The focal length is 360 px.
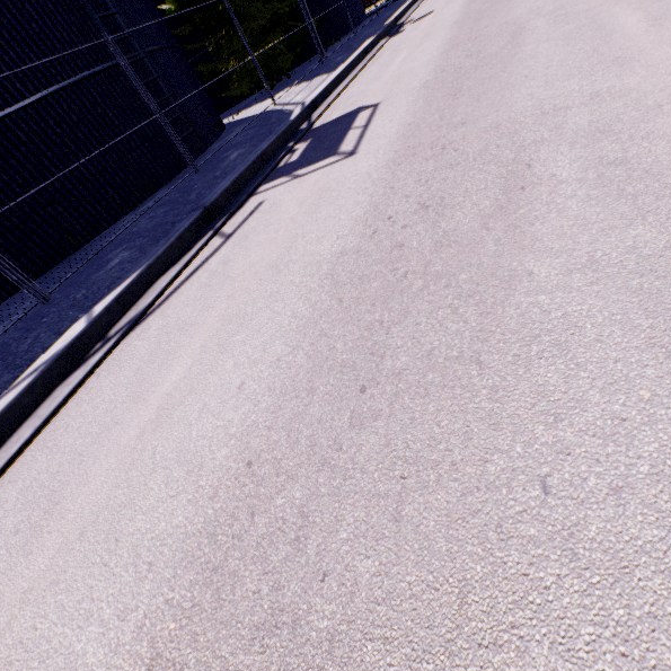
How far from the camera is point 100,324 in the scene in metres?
4.30

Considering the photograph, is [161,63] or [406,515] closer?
[406,515]

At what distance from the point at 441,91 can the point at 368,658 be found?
6575 millimetres

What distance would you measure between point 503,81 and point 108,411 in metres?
5.81

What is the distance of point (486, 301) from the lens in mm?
2098

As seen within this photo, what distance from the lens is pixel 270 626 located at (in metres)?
1.39

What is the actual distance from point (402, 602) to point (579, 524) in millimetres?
661

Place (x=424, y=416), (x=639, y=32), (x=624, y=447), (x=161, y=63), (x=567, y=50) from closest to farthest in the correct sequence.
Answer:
(x=624, y=447), (x=424, y=416), (x=639, y=32), (x=567, y=50), (x=161, y=63)

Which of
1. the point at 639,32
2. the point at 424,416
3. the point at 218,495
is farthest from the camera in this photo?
the point at 639,32

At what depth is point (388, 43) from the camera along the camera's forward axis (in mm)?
12217

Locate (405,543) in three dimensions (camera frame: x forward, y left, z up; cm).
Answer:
(139, -27, -81)

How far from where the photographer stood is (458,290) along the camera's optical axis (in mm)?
2269

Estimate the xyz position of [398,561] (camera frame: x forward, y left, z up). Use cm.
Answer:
(136, -24, -86)

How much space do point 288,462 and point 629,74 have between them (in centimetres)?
438

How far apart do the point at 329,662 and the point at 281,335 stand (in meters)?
1.96

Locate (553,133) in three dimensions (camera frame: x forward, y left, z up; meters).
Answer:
(3.14, -1.87, 1.73)

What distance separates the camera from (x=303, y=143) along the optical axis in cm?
716

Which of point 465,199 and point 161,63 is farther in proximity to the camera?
point 161,63

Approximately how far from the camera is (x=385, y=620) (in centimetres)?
124

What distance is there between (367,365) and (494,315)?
2.51 feet

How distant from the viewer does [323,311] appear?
2.76m

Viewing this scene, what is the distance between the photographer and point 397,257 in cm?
283
